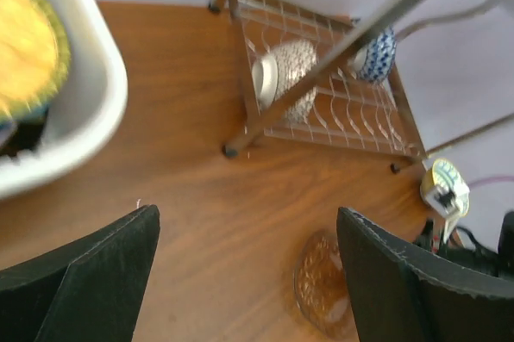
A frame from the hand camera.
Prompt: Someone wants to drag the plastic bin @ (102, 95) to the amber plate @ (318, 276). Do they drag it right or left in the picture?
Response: right

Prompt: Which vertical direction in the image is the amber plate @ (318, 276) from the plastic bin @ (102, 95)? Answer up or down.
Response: down

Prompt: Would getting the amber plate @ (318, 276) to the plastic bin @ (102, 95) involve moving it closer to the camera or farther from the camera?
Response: closer

